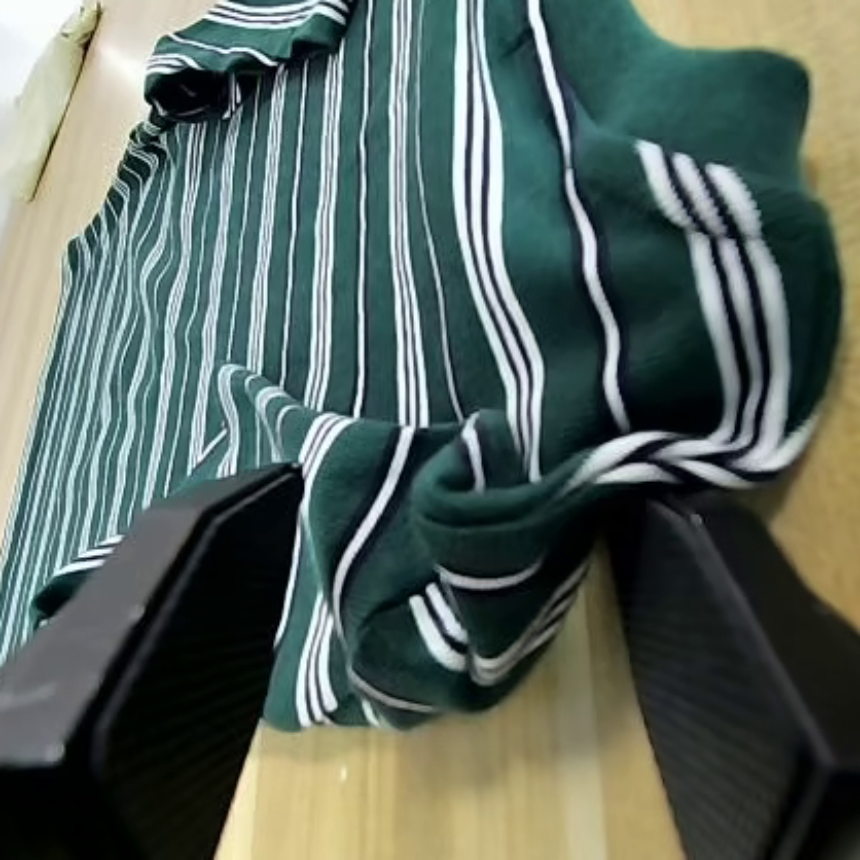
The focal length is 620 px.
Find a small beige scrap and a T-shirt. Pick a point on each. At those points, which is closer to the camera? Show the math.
Small beige scrap: pixel (23, 138), depth ≈ 61.4 cm
T-shirt: pixel (466, 247), depth ≈ 12.7 cm
Depths: 12.7 < 61.4
Answer: T-shirt
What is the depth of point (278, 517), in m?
0.089
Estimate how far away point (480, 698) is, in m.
0.092
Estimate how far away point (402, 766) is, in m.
0.123
